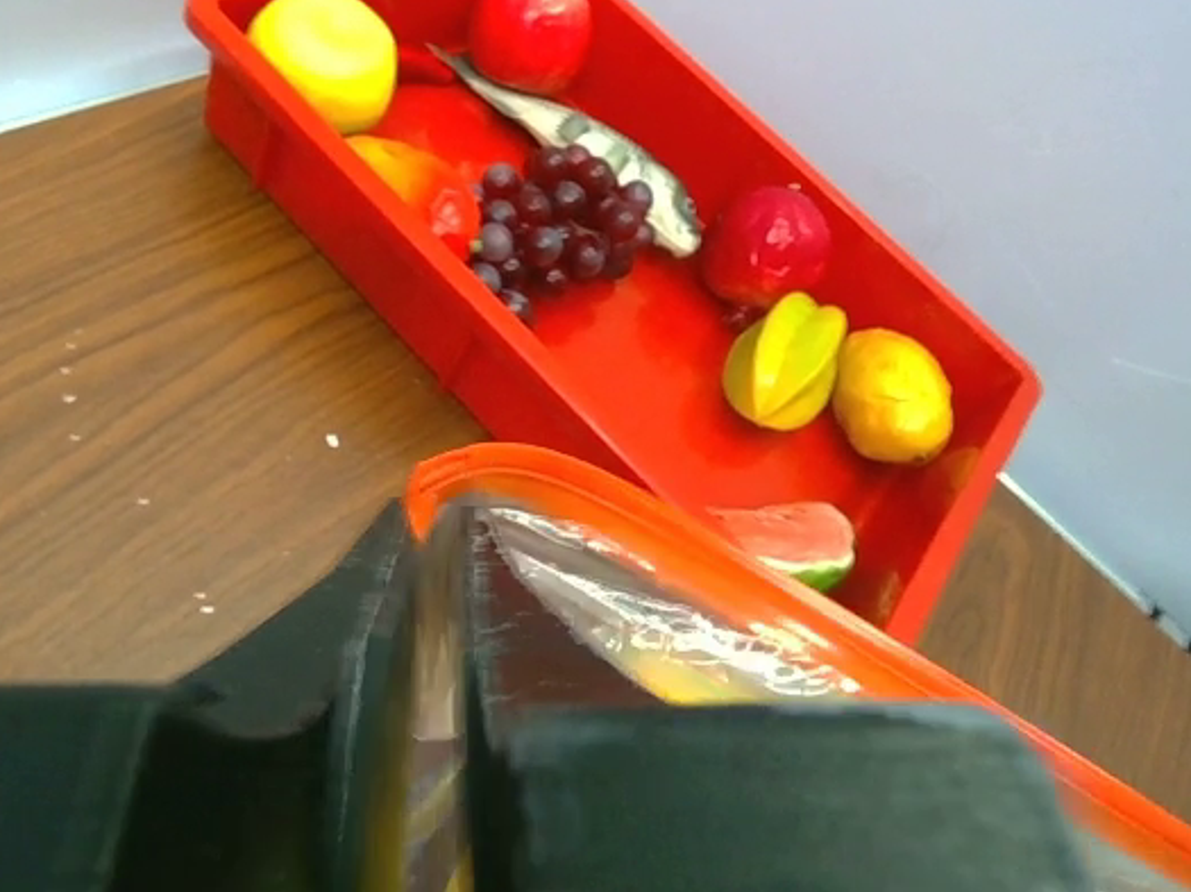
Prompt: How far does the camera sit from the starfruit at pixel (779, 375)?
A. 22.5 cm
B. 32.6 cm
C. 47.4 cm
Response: C.

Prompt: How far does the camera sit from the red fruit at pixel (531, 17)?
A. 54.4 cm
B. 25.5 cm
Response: A.

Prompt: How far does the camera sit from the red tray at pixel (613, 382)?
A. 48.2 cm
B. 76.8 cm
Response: A.

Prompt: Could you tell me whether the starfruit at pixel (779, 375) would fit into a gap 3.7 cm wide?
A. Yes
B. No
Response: B.

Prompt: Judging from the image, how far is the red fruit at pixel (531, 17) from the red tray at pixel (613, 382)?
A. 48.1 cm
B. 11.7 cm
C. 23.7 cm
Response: C.

